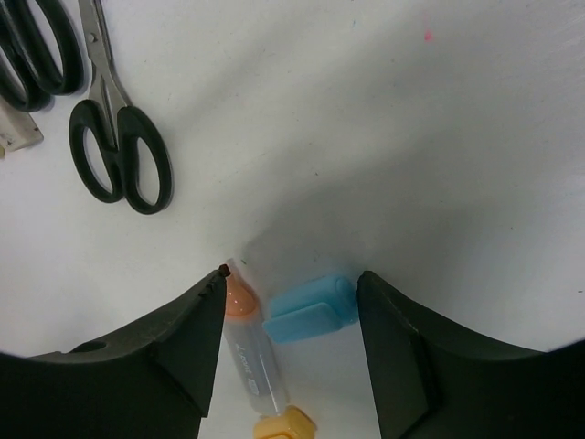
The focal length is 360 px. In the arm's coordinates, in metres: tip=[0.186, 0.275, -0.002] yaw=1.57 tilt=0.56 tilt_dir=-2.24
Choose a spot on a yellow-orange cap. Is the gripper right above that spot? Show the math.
Yellow-orange cap: pixel (284, 426)
Going straight down, the gripper lands at: (302, 265)
Error right in the image: about -0.007 m
Error up in the image: about -0.110 m
Image right, in the arm's axes = (cos(yaw), sin(yaw)) = (cos(1.57), sin(1.57)) = (0.001, 1.000)
Image up, in the arm's axes = (-sin(yaw), cos(yaw)) = (-1.000, 0.001)
Move = error right * image right + error up * image up = -0.007 * (0.001, 1.000) + (-0.110) * (-1.000, 0.001) = (0.110, -0.007) m
New position = tip + move = (0.186, 0.275) + (0.110, -0.007) = (0.296, 0.268) m
Distance to move = sqrt(0.110^2 + (-0.007)^2) = 0.110 m
Lined up (within 0.02 m)? 0.110 >= 0.02, so no
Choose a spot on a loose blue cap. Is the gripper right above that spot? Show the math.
Loose blue cap: pixel (311, 310)
Going straight down, the gripper lands at: (302, 265)
Error right in the image: about 0.010 m
Error up in the image: about -0.010 m
Image right, in the arm's axes = (cos(yaw), sin(yaw)) = (cos(1.57), sin(1.57)) = (0.001, 1.000)
Image up, in the arm's axes = (-sin(yaw), cos(yaw)) = (-1.000, 0.001)
Move = error right * image right + error up * image up = 0.010 * (0.001, 1.000) + (-0.010) * (-1.000, 0.001) = (0.010, 0.010) m
New position = tip + move = (0.186, 0.275) + (0.010, 0.010) = (0.196, 0.285) m
Distance to move = sqrt(0.010^2 + 0.010^2) = 0.014 m
Lined up (within 0.02 m)? 0.014 < 0.02, so yes
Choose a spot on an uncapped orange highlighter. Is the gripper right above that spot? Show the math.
Uncapped orange highlighter: pixel (248, 333)
Going straight down, the gripper lands at: (302, 265)
Error right in the image: about -0.026 m
Error up in the image: about -0.043 m
Image right, in the arm's axes = (cos(yaw), sin(yaw)) = (cos(1.57), sin(1.57)) = (0.001, 1.000)
Image up, in the arm's axes = (-sin(yaw), cos(yaw)) = (-1.000, 0.001)
Move = error right * image right + error up * image up = -0.026 * (0.001, 1.000) + (-0.043) * (-1.000, 0.001) = (0.043, -0.026) m
New position = tip + move = (0.186, 0.275) + (0.043, -0.026) = (0.229, 0.249) m
Distance to move = sqrt(0.043^2 + (-0.026)^2) = 0.050 m
Lined up (within 0.02 m)? 0.050 >= 0.02, so no
